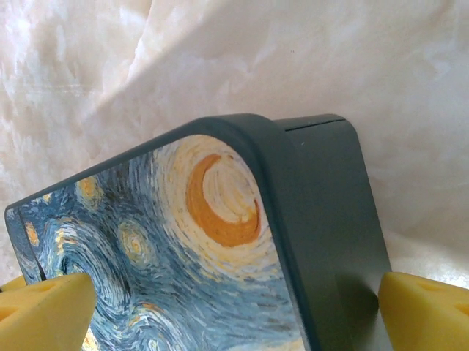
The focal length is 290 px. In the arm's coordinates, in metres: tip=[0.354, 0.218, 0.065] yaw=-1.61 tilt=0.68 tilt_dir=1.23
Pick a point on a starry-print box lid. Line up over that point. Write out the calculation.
Starry-print box lid: at (229, 234)
Where the gripper would land: (236, 287)
Offset right in the picture ≈ 0.014 m, after correcting for the viewing angle (in raw pixels, the point is left of the landing spot)
Offset up in the picture ≈ 0.032 m
Picture right, in the arm's axes = (cos(yaw), sin(yaw)) = (cos(-1.61), sin(-1.61)) = (-0.039, -0.999)
Picture up, in the arm's axes = (-sin(yaw), cos(yaw)) = (0.999, -0.039)
Move = offset right × picture right + offset up × picture up = 0.014 × (-0.039, -0.999) + 0.032 × (0.999, -0.039) = (0.031, -0.015) m
Goal = tip + move = (0.354, 0.218) + (0.031, -0.015) = (0.385, 0.203) m
Length of the move = √(0.031² + (-0.015)²) = 0.034 m
Lined up before the move (within 0.02 m)? 0.034 ≥ 0.02, so no
